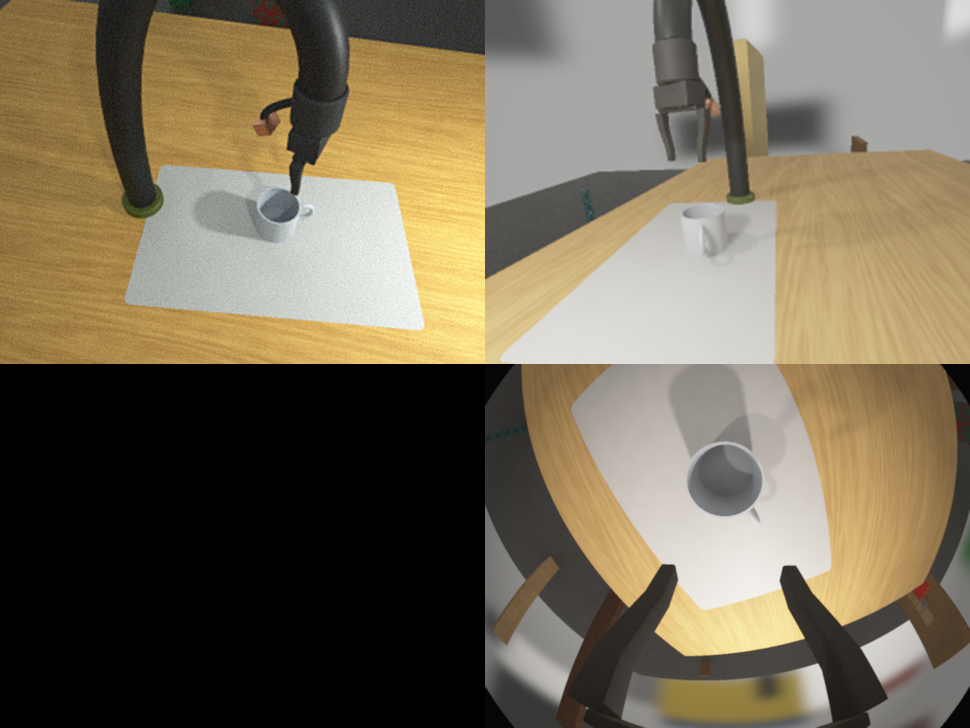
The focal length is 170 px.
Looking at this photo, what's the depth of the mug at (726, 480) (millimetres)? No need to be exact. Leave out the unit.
254
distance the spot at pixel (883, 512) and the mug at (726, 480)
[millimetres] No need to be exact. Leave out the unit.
351
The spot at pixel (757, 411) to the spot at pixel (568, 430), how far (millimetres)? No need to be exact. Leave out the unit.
354
